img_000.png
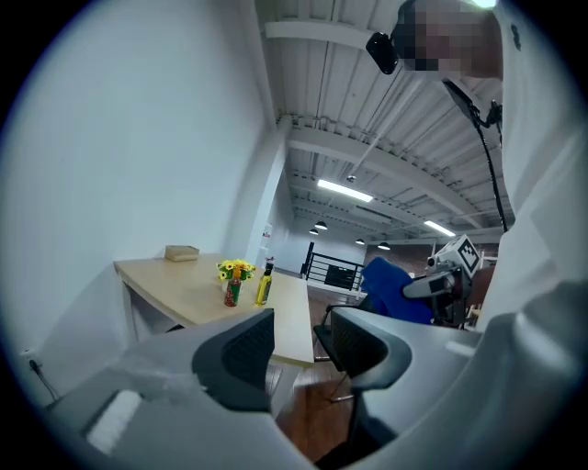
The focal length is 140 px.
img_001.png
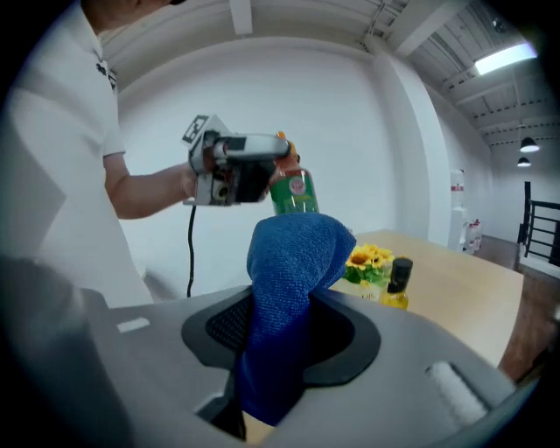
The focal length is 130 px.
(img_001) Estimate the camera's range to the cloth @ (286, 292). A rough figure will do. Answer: 8 centimeters
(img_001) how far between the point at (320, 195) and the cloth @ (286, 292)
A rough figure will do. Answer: 88 centimeters
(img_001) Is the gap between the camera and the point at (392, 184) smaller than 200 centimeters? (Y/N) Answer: Y
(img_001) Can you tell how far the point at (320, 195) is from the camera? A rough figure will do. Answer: 89 centimeters
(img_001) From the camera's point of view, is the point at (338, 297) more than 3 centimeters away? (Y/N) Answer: Y
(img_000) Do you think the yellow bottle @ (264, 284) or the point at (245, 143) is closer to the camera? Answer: the yellow bottle @ (264, 284)
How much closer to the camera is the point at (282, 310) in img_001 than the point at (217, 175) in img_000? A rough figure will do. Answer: 99 centimeters
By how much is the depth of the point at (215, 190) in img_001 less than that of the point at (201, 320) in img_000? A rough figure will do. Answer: 18 centimeters
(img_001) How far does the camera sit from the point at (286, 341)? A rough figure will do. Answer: 8 centimeters
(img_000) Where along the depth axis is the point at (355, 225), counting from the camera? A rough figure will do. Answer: 471 centimeters
